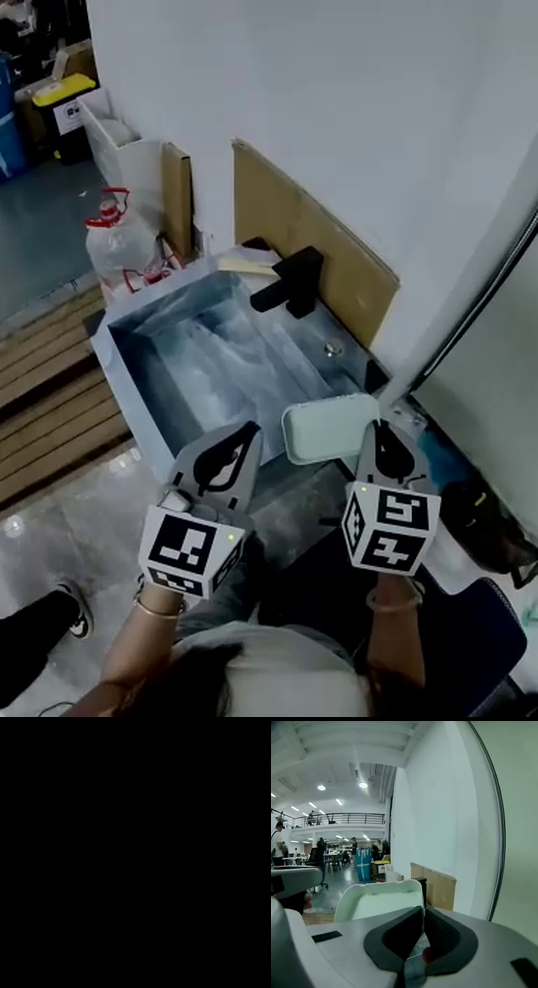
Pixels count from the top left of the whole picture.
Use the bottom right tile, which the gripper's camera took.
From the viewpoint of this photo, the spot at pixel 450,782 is 14 inches away.
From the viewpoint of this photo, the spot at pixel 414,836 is 35 inches away.
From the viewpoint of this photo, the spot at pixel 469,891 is 10 inches away.
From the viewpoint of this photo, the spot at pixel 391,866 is 98 inches away.
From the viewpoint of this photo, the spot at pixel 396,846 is 74 inches away.
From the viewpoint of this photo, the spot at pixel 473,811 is 9 inches away.
